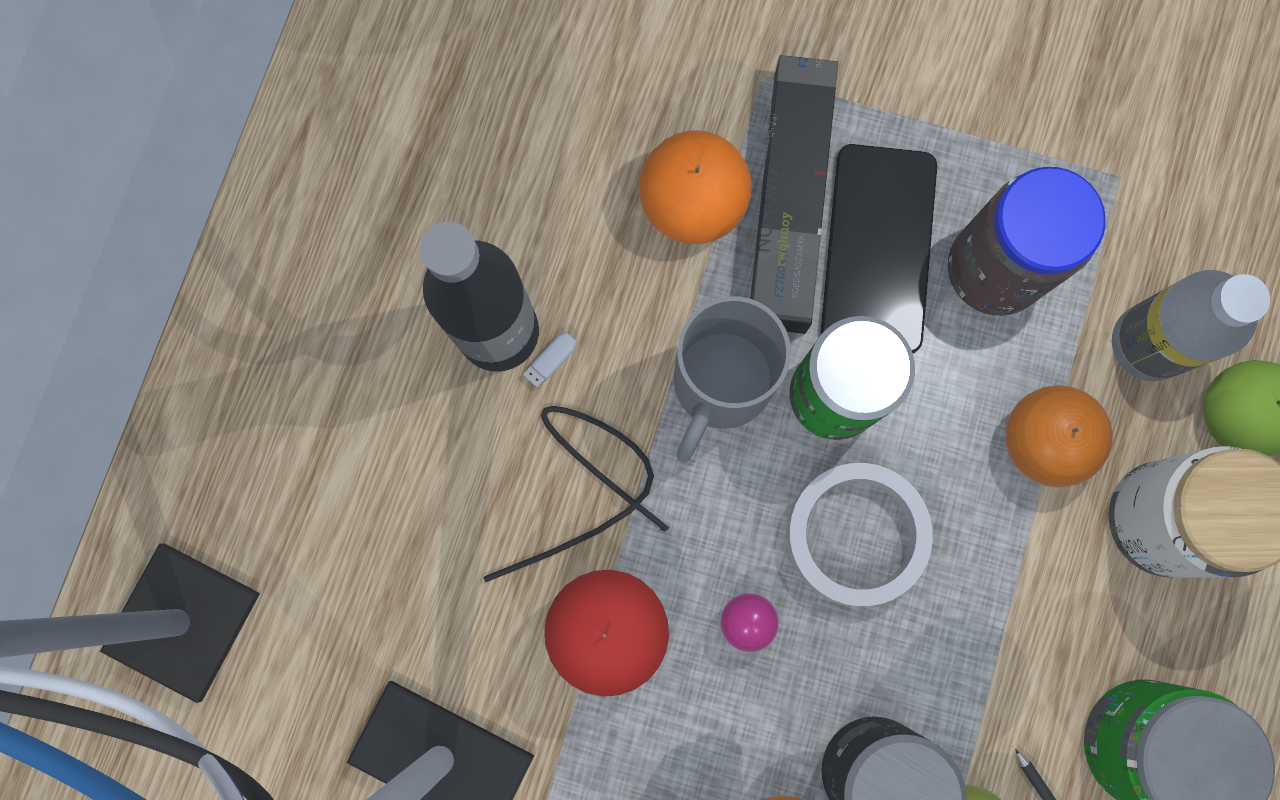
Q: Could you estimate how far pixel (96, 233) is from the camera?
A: 1.712 meters
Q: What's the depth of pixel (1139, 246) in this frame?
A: 0.920 meters
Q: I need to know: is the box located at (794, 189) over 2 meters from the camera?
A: nope
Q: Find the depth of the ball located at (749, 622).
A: 0.844 meters
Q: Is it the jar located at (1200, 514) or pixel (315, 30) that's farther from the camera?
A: pixel (315, 30)
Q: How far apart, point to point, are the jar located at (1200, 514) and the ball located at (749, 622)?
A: 0.290 meters
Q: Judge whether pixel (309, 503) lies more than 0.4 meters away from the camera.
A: yep
